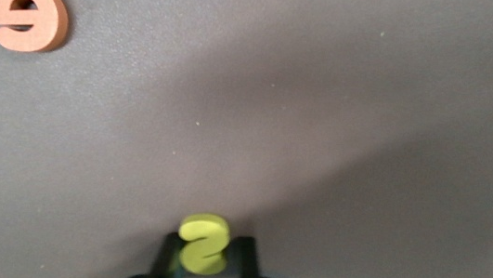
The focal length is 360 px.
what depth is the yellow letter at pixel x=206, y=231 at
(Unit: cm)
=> 14.6 cm
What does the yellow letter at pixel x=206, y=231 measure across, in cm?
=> 1.7 cm
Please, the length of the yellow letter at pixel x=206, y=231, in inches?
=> 1.0 in
